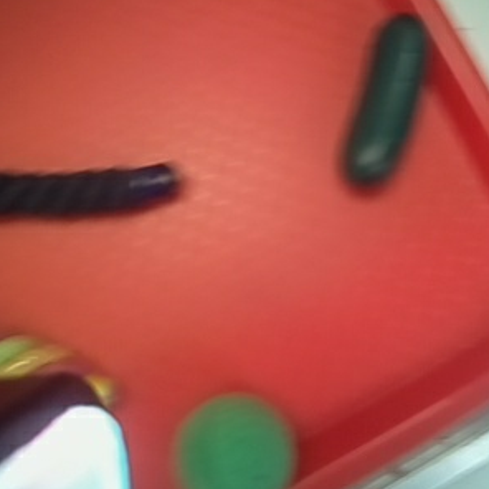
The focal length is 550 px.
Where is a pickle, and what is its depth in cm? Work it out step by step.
Location: (387, 98)
Edges: (362, 187), (414, 17)
Span in pixels = √((414 - 362)² + (187 - 17)²) = 178 px
Actual span ≈ 6.9 cm
Depth = focal length · actual span / span in pixels = 550 · 6.9 / 178 = 21.3 cm
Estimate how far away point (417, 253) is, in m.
0.220
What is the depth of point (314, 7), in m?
0.226
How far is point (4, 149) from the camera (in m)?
0.203
